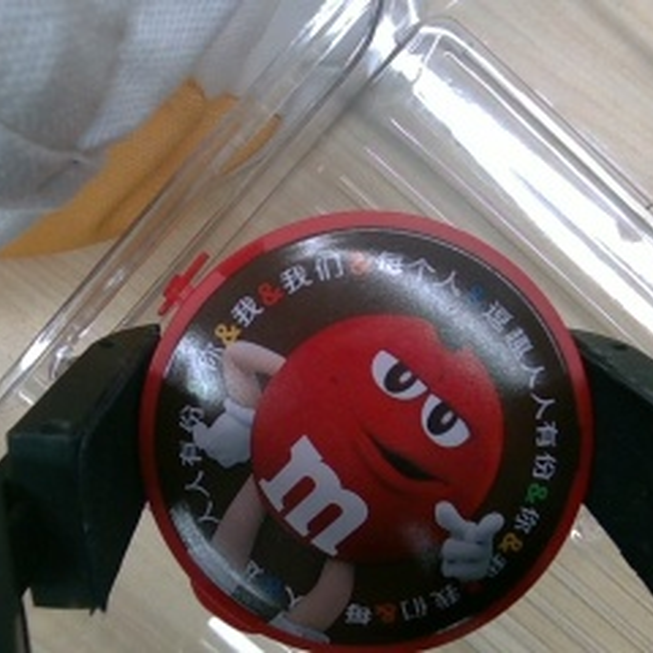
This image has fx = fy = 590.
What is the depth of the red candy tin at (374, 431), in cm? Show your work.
True size ≈ 5.3 cm
Opposite edges: (142, 431), (589, 431)
Size in the image = 589 - 142 = 447 px
Distance from the camera = focal length × true size / size in the image = 590 × 5.3 / 447 = 7.0 cm
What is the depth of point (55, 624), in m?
0.167
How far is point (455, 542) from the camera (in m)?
0.069
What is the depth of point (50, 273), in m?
0.160
